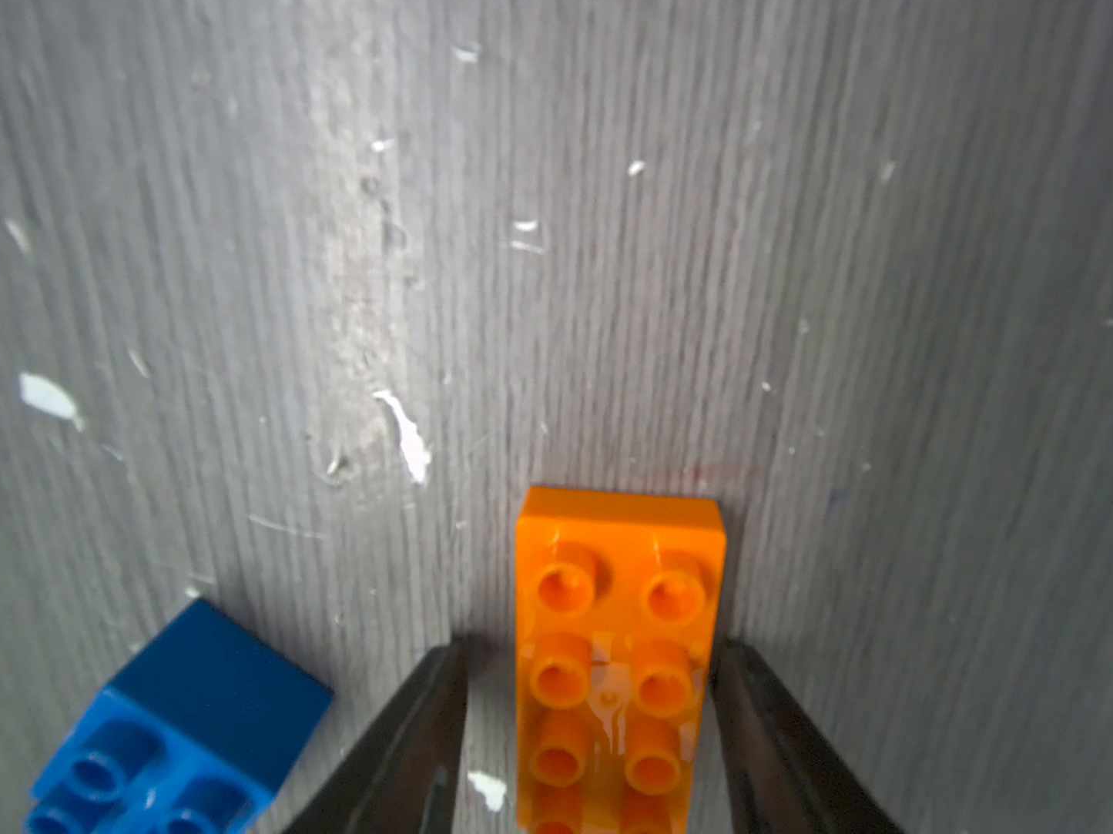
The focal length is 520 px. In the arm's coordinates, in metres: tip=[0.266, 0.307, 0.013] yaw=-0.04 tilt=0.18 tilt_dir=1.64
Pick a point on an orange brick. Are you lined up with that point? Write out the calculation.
Orange brick: at (621, 565)
Going straight down, the gripper lands at: (614, 669)
Offset right in the image ≈ 0.001 m
Offset up in the image ≈ 0.029 m
Image right, in the arm's axes = (cos(yaw), sin(yaw)) = (cos(-0.04), sin(-0.04)) = (0.999, -0.040)
Image up, in the arm's axes = (-sin(yaw), cos(yaw)) = (0.040, 0.999)
Move = offset right × image right + offset up × image up = 0.001 × (0.999, -0.040) + 0.029 × (0.040, 0.999) = (0.002, 0.029) m
New position = tip + move = (0.266, 0.307) + (0.002, 0.029) = (0.268, 0.336) m
Distance to move = √(0.002² + 0.029²) = 0.029 m
Lined up (within 0.02 m)? 0.029 ≥ 0.02, so no
